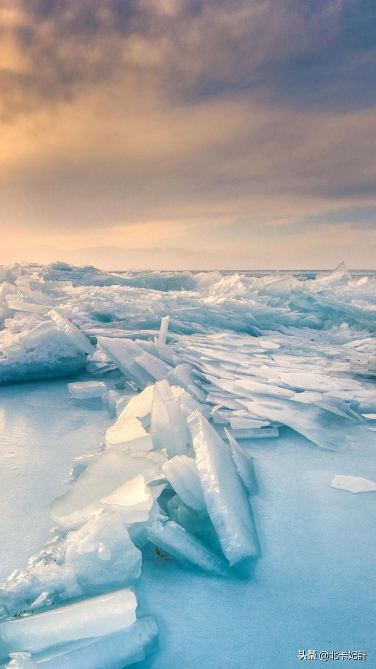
The depth of the ice shard located at (222, 491) is 2.79 m.
Of pixel (167, 534) and pixel (296, 517), the more remote from the camera is pixel (296, 517).
The distance between the lens and pixel (215, 498) is 2.72 m.
